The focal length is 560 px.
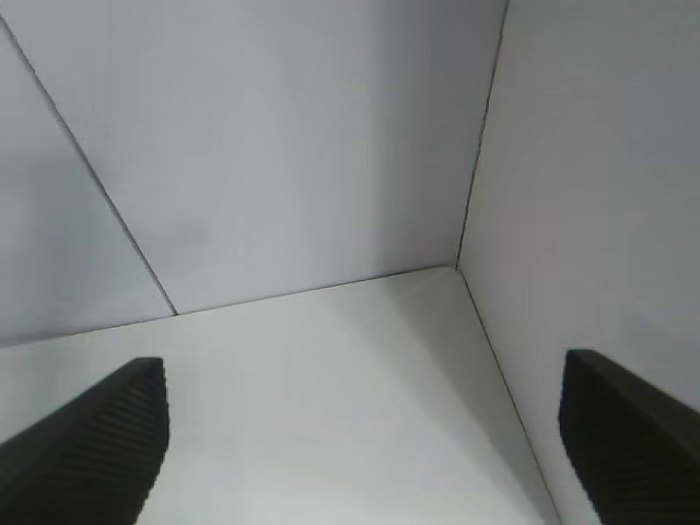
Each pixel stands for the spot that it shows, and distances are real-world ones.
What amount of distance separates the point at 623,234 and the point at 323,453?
0.281m

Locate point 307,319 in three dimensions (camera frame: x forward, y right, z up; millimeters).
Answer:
(524, -43, -65)

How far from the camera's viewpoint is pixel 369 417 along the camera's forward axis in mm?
460

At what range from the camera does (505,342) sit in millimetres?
463

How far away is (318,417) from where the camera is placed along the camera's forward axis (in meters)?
0.461

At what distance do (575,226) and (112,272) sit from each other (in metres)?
0.350

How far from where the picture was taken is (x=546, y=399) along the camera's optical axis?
15.81 inches

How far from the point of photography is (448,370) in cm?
48.8

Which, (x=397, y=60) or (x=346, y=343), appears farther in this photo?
(x=346, y=343)

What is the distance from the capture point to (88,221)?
409 mm

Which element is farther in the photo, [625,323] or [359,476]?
[359,476]

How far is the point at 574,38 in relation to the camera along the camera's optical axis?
11.40 inches

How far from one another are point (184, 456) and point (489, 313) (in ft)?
0.907

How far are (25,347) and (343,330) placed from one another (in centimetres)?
28.2

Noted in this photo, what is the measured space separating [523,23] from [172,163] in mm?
243

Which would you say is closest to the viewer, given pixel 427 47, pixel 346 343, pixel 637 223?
pixel 637 223

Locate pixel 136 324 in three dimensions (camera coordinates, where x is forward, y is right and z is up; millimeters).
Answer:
(517, -199, -68)

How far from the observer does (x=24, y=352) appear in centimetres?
49.8

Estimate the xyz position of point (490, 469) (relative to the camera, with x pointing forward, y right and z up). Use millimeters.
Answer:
(431, 104, -168)

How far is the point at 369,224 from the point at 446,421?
0.175 m

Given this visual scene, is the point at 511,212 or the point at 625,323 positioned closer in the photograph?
the point at 625,323

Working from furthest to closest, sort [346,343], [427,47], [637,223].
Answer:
[346,343] → [427,47] → [637,223]

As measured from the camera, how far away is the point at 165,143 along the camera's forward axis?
37.1 centimetres
